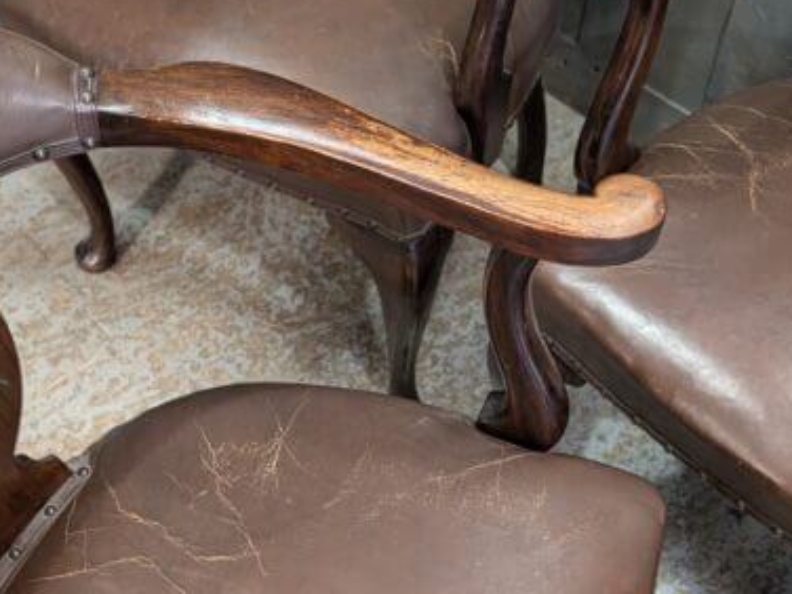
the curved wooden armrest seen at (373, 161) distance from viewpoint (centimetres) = 89.8
